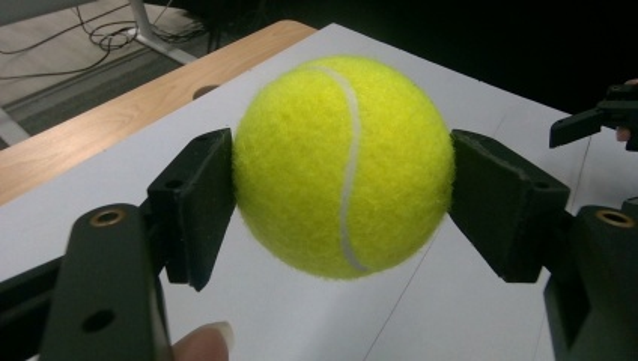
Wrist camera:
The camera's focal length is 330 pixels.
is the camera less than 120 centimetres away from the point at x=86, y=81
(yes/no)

no

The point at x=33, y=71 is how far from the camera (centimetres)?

~160.1 centimetres

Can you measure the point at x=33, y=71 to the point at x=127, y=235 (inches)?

~83.8 inches

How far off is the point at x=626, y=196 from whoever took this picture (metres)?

~0.328 metres

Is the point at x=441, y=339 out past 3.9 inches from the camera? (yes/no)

yes

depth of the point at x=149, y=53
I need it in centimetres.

~180.7 centimetres

